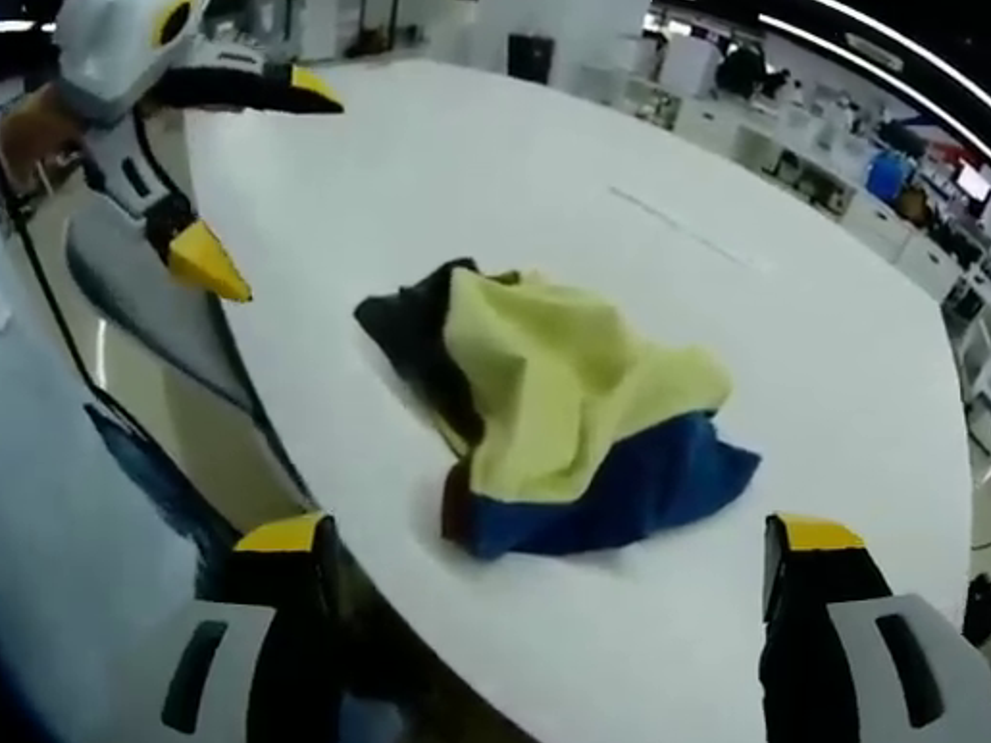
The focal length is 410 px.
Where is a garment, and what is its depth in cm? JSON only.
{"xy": [557, 409], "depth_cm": 24.1}
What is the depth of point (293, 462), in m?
0.228
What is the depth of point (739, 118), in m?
1.998
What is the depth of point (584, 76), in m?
2.628
